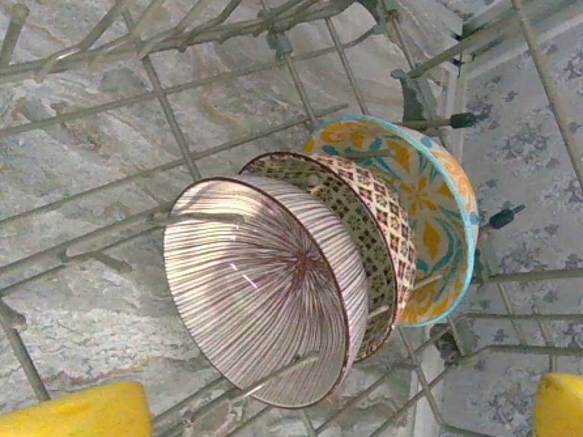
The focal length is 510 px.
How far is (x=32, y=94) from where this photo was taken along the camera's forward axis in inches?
11.33

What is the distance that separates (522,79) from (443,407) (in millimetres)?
315

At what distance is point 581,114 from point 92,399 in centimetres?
43.6

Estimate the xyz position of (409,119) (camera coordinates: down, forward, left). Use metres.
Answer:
(-0.065, 0.332, -0.079)

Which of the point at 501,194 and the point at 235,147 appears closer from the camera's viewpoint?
the point at 235,147

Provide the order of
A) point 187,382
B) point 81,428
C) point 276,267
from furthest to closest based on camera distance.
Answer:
point 187,382, point 276,267, point 81,428

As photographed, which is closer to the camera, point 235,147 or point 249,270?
point 249,270

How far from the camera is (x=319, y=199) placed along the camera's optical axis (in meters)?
0.225

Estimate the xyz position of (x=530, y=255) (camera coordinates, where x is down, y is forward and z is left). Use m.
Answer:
(0.031, 0.411, -0.199)

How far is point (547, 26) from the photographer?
17.85 inches

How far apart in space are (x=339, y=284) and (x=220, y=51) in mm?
216

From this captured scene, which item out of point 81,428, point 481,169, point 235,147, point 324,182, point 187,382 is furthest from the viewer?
point 481,169

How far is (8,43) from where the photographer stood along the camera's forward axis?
0.926 ft

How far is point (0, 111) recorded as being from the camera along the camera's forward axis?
279 mm

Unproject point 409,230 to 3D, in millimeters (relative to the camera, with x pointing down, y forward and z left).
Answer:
(6, 240, -57)

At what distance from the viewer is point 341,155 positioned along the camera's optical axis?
0.272 m

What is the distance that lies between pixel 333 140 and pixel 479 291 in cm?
24.8

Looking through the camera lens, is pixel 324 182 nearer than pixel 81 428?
No

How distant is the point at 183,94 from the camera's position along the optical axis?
0.330m

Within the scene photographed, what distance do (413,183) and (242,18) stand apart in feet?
0.623

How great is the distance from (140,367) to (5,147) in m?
0.137

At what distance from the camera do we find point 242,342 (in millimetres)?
269

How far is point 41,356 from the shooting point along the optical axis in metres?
0.269
